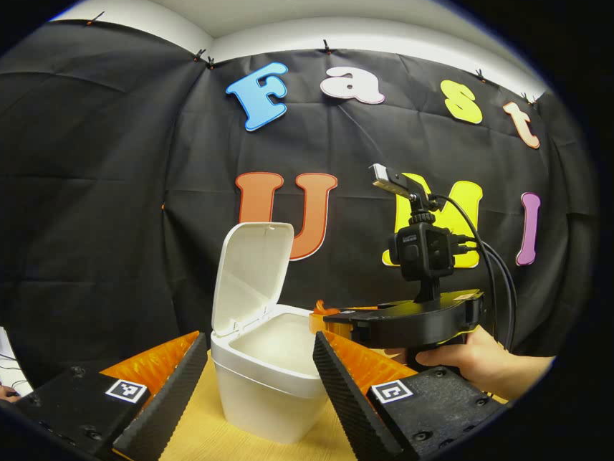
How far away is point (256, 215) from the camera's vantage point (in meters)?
0.68

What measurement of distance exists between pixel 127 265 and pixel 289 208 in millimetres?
562

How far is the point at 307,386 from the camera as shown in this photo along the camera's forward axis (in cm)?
20.5

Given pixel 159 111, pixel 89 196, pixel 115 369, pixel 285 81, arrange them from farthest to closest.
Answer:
1. pixel 285 81
2. pixel 159 111
3. pixel 89 196
4. pixel 115 369

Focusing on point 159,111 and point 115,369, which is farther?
point 159,111

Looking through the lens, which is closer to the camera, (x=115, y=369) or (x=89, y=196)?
(x=115, y=369)

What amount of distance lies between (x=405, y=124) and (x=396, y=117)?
0.04 metres

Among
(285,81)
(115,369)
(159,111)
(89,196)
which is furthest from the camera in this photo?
(285,81)

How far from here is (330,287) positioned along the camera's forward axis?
658 mm

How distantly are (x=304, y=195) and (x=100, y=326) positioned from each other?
2.633 ft

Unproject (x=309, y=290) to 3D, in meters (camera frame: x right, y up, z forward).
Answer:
(0.012, -0.202, 0.662)

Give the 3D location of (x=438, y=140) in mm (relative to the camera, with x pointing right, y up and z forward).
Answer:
(466, 347, 641)

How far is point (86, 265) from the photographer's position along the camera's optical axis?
41.4 centimetres

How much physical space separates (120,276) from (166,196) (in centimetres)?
35.2

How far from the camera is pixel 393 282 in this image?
25.22 inches

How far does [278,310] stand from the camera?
0.42 meters

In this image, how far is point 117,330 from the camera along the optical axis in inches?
18.70

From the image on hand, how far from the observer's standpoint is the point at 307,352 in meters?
0.42

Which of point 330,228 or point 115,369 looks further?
point 330,228

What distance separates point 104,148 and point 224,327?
68.2cm

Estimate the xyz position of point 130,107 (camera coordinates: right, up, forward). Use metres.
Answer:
(-0.561, 0.495, 0.493)

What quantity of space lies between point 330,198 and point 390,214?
0.19 metres

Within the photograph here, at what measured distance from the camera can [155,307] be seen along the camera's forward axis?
0.63 meters
